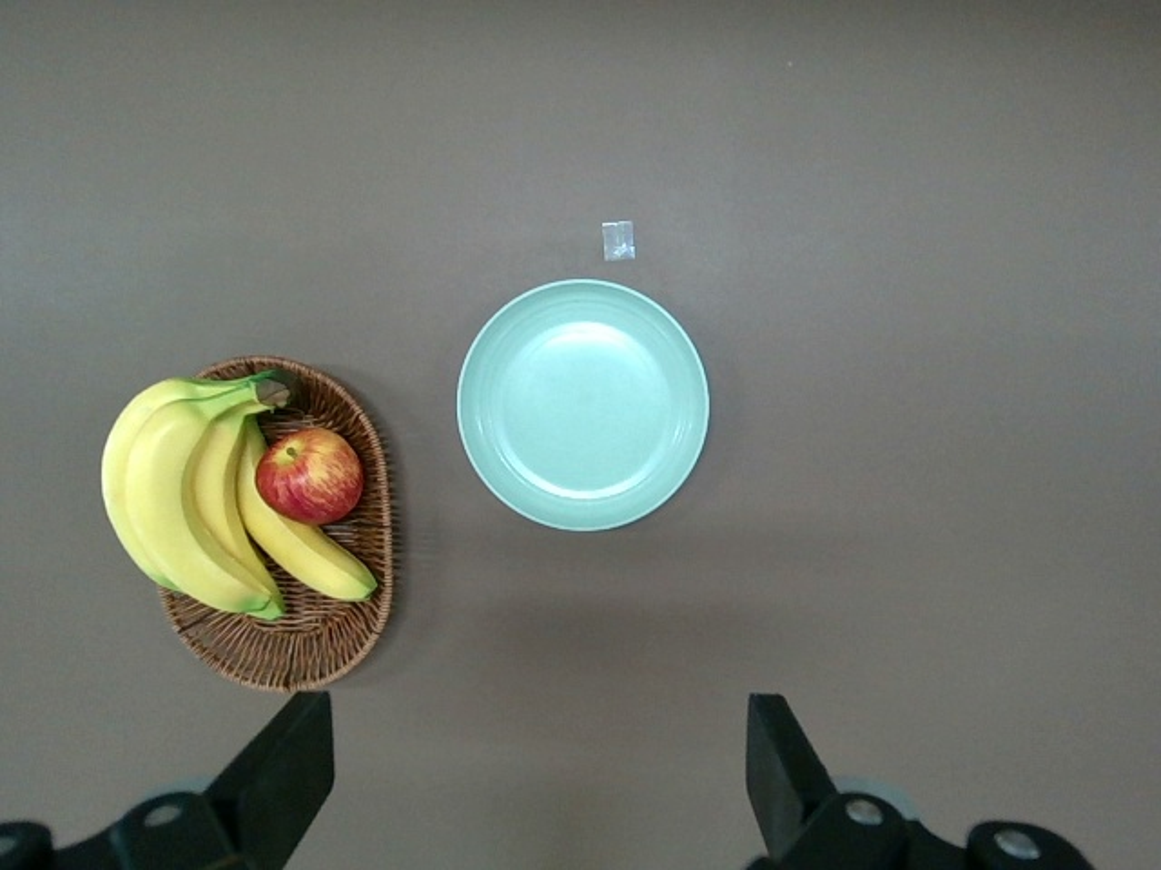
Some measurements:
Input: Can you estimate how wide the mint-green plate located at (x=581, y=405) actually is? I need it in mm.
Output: 198mm or so.
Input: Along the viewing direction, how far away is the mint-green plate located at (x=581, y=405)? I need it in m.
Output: Around 0.568m.
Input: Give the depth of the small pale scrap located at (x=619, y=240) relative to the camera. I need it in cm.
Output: I'd estimate 55.9cm.
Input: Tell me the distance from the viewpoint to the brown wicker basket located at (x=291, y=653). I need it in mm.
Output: The brown wicker basket located at (x=291, y=653) sits about 598mm away.
